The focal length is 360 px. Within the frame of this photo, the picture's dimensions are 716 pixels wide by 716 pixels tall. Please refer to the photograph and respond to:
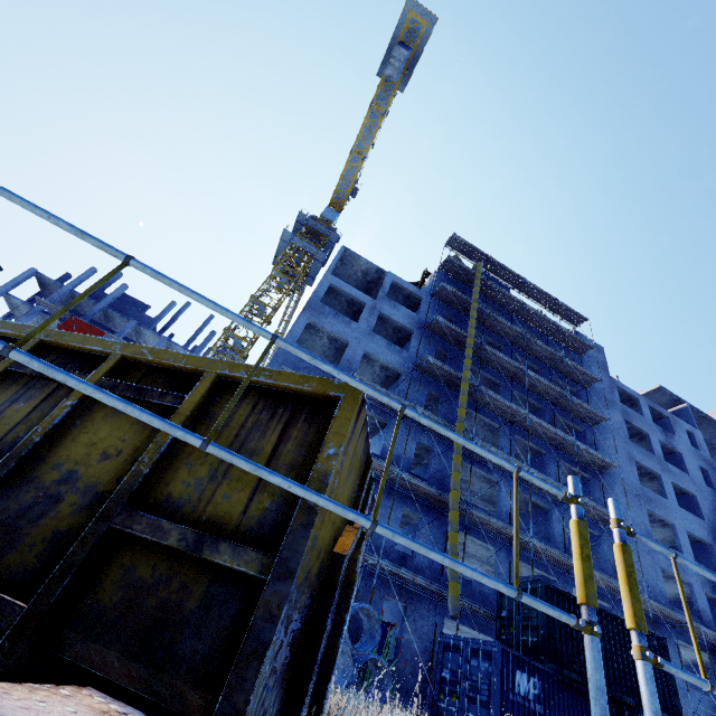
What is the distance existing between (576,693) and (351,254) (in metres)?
26.4

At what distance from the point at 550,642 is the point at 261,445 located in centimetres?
1574

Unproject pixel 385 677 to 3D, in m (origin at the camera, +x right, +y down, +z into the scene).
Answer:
(0.79, 9.22, 10.34)

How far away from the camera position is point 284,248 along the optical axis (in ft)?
133

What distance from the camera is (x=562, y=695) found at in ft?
38.8

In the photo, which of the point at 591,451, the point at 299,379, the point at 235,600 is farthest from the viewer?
the point at 591,451

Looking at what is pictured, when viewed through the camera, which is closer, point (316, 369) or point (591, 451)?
point (316, 369)

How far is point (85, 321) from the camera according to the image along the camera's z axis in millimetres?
38531

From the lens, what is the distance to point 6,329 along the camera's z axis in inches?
113

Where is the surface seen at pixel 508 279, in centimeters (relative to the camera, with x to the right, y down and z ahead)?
(1455, -763, 3462)

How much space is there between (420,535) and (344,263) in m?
20.3

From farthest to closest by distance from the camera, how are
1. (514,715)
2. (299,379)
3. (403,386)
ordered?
(403,386) > (514,715) > (299,379)

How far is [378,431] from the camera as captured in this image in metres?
22.8

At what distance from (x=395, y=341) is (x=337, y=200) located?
100ft

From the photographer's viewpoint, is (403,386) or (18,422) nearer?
(18,422)

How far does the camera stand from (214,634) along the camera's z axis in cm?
144

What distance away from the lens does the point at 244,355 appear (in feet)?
113

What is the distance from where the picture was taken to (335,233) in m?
44.3

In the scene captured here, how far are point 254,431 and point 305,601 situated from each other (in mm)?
904

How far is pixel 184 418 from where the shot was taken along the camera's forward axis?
6.98 ft

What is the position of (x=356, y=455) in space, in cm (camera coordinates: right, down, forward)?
(-1, 62, 229)

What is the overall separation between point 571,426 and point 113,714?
33.3 meters

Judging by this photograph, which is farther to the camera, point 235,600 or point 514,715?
point 514,715
